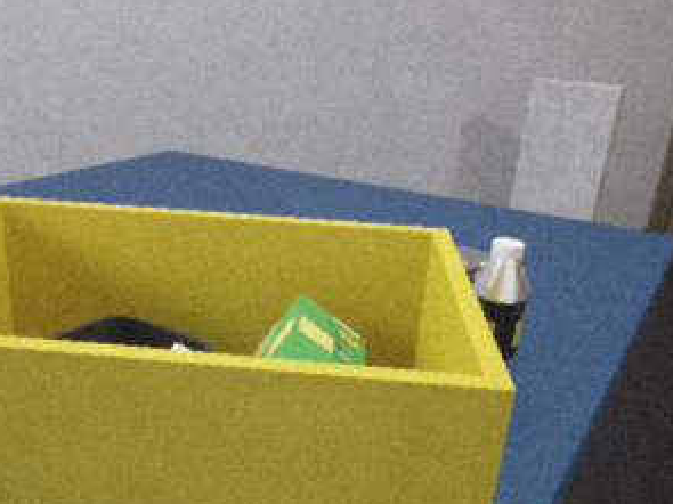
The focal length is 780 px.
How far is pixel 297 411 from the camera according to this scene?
400mm

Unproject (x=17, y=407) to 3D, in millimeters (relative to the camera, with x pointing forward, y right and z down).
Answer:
(402, -174, 83)

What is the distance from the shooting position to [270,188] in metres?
1.541

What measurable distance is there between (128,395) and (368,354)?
1.097ft

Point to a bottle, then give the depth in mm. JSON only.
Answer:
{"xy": [503, 295], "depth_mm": 785}

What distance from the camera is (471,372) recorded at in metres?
0.443

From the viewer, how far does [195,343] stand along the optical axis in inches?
25.23

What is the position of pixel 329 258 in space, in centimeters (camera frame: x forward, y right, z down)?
(67.6, -0.7, 0.7)

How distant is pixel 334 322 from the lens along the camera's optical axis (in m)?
0.642

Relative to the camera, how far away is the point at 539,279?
112.2 centimetres

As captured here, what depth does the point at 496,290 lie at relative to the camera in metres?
0.786

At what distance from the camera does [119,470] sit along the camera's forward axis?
0.413 meters
